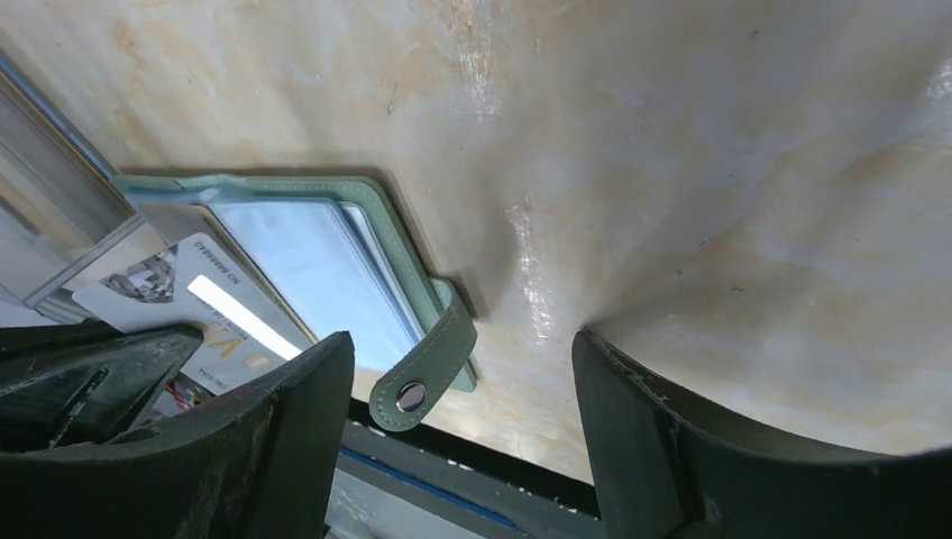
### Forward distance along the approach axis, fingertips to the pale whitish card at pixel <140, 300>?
around 1.2 in

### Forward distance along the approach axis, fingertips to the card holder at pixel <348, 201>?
around 1.2 in

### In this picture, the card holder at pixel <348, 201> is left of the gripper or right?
left

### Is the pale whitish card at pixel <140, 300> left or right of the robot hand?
left

